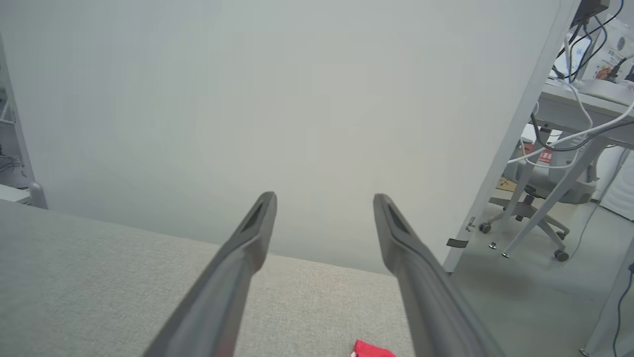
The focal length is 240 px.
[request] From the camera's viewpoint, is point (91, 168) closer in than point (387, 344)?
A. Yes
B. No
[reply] B
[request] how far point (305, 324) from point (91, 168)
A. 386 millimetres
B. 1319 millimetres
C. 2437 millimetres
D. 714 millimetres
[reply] D
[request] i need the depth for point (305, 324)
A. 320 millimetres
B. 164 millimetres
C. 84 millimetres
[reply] A
